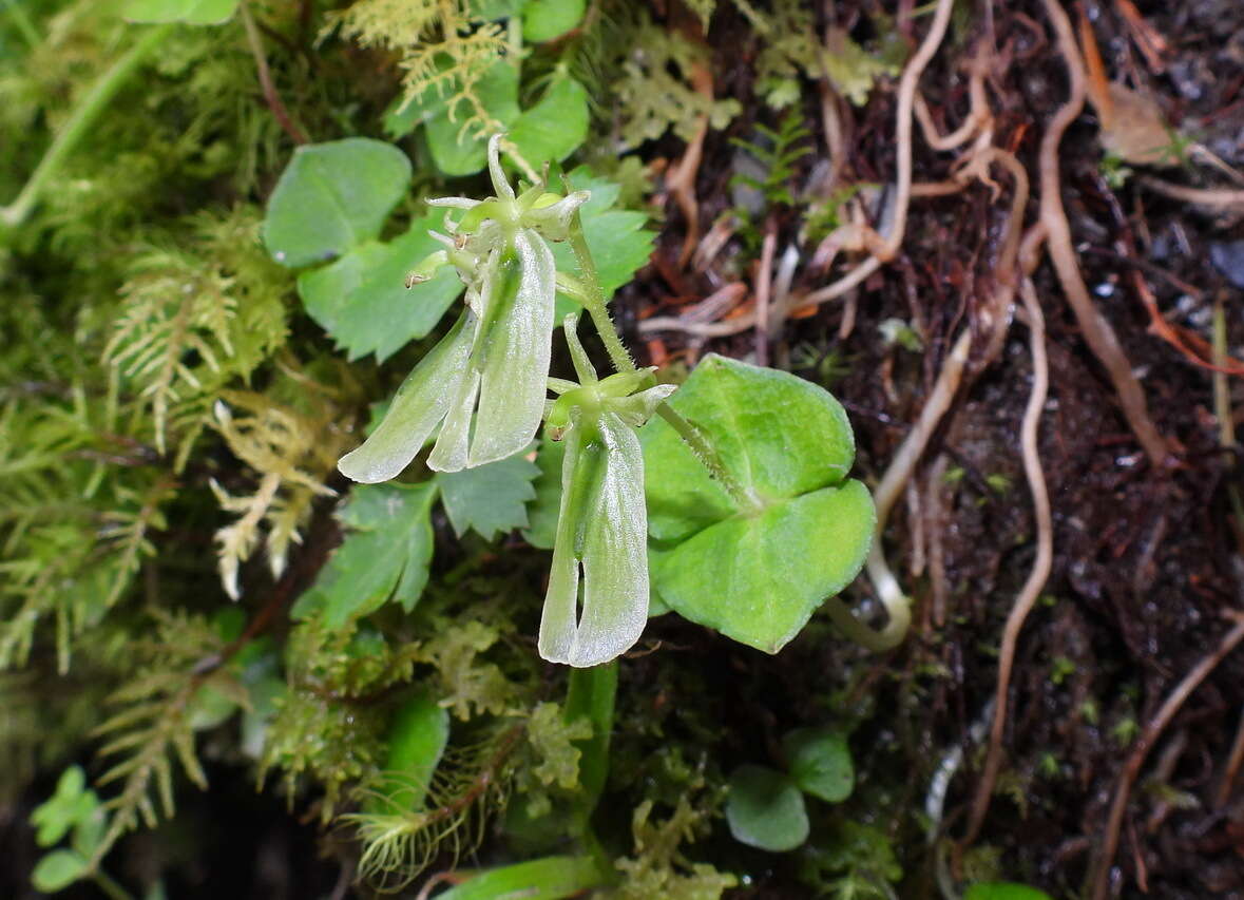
Measured across, the heart-shaped leaf at (778,514) comes to 0.6 inches.
The actual length of the green orchid flower at (598,516) is close to 0.6 inches.
The estimated depth of the hairy flower stem at (598,302) from the camera is 2.0 inches.
